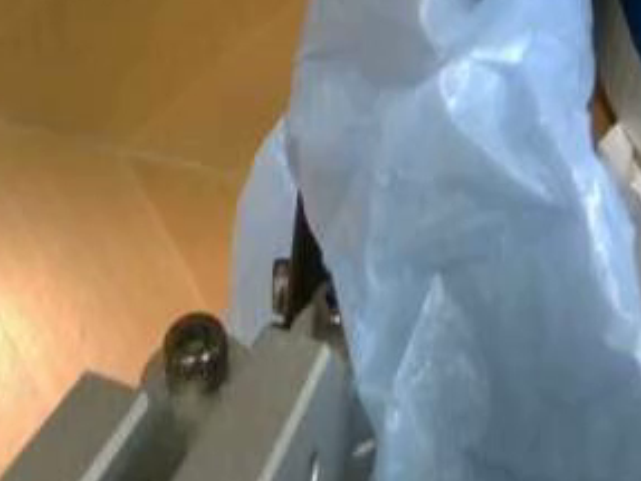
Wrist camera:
Question: What is the true 3D distance from the surface at (219, 99) to the surface at (12, 227)? Give it in cm. Just the number.
Answer: 21

Question: How far apart, point to point, are the surface at (135, 135) and the surface at (150, 218)? Give it in cm. Just the number.
Answer: 6

Question: Depth to the surface at (123, 106), please. Give it in cm. Just the number.
Answer: 70

Question: I want to know how far the surface at (135, 135) is from the camera. Give it in cm. Just the number.
Answer: 70

Question: Estimate the distance from the camera to the surface at (12, 227). Give it in cm. Just the number.
Answer: 67

Question: Estimate the distance from the camera to the surface at (219, 99). Give it in cm. Just the number.
Answer: 72

